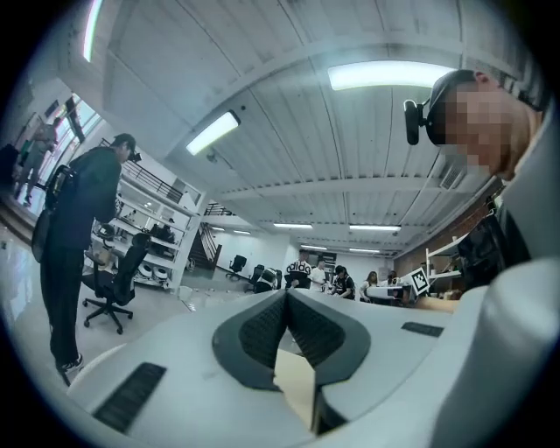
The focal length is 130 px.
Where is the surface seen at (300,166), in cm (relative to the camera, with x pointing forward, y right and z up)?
(213.2, 30.4, 93.7)

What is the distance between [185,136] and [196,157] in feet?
1.919

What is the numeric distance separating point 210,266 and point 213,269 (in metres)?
0.238

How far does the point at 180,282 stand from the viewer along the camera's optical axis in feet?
9.407

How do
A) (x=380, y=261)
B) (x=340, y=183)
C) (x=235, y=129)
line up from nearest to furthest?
(x=235, y=129), (x=340, y=183), (x=380, y=261)

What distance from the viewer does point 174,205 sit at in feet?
7.779

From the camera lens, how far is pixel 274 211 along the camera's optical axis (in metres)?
4.071

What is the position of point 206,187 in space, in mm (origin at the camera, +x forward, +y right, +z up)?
(3311, -2125, 951)

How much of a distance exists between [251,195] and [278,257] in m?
2.639

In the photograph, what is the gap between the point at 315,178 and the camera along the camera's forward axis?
7.591 feet

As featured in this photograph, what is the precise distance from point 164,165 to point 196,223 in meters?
1.594

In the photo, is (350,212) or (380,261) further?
(380,261)

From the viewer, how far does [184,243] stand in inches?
111.23

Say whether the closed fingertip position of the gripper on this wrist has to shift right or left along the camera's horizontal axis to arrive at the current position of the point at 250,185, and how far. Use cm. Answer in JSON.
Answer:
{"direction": "left", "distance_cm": 75.7}

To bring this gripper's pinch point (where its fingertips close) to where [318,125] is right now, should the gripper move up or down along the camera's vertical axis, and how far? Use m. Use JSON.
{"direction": "up", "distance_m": 1.233}

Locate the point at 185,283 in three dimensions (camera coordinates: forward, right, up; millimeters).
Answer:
(2994, -2721, -1738)

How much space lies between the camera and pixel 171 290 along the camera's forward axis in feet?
7.357

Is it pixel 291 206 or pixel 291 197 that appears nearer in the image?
pixel 291 197

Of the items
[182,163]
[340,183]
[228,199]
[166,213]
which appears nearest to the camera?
[340,183]

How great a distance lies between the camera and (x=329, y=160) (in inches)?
72.99

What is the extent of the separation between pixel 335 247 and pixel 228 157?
4.451 m

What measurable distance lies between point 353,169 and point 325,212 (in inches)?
65.51

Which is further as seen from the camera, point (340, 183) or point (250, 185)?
point (250, 185)

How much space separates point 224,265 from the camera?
18.599ft

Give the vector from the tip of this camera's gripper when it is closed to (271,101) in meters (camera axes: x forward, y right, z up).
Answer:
(1.088, -0.133, 1.426)

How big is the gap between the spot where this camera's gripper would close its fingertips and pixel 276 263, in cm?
488.6

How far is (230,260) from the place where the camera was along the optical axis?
559.4 centimetres
